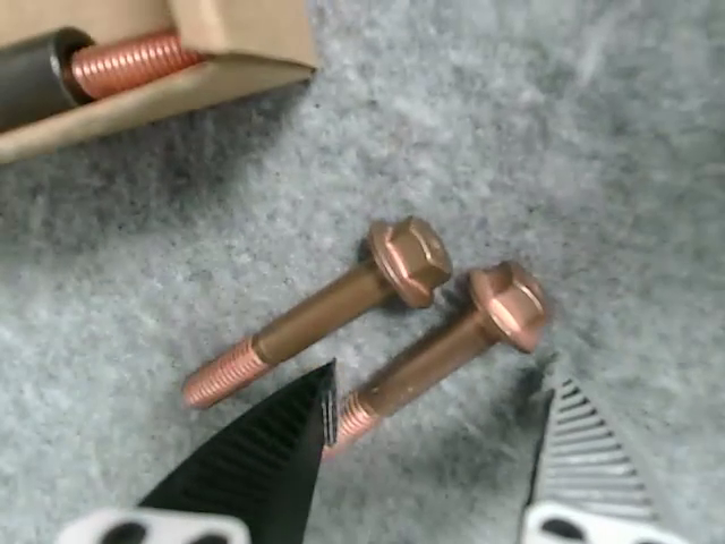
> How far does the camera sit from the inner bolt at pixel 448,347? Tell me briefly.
About 119mm from the camera.
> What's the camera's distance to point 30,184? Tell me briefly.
Maybe 140mm.
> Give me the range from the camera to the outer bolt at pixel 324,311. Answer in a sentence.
Its depth is about 126mm.
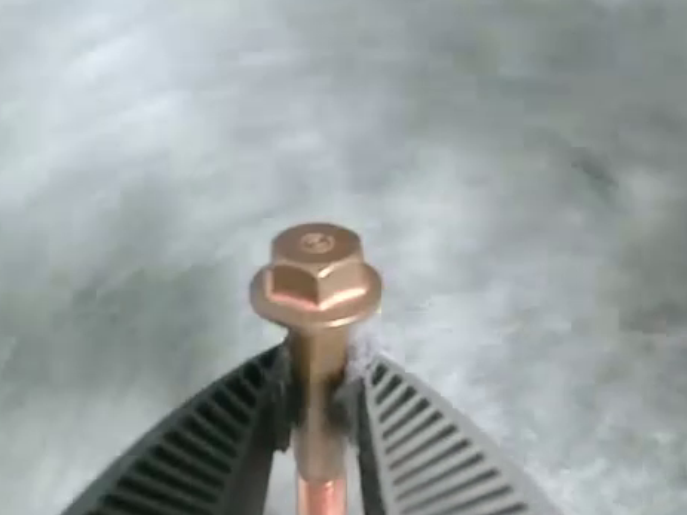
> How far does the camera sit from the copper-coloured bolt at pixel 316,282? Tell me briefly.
About 113mm from the camera.
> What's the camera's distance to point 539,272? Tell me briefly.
Maybe 162mm.
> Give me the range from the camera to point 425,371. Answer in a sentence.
Its depth is about 172mm.
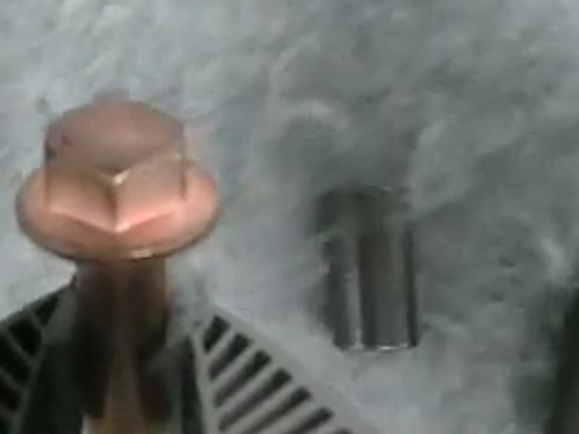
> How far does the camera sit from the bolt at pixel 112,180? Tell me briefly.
About 107mm from the camera.
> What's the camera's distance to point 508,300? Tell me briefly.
Maybe 222mm.
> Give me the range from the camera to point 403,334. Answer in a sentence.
Its depth is about 210mm.
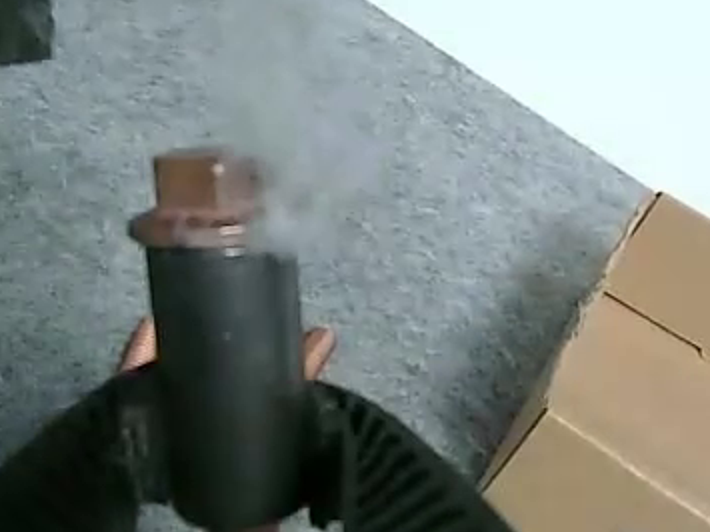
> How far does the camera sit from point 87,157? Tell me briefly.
About 325mm from the camera.
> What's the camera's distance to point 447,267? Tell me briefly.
Maybe 358mm.
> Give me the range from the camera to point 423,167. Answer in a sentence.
Its depth is about 406mm.
